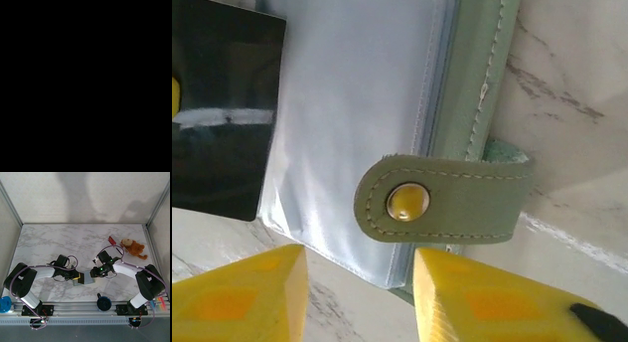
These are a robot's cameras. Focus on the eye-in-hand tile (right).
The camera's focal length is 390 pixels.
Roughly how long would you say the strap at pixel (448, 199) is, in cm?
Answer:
around 4.2 centimetres
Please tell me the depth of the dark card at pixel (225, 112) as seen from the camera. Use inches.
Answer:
Approximately 5.4 inches.
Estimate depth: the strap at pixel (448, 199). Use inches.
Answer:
Its depth is about 3.6 inches.
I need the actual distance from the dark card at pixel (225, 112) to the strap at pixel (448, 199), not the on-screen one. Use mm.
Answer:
Roughly 85 millimetres.
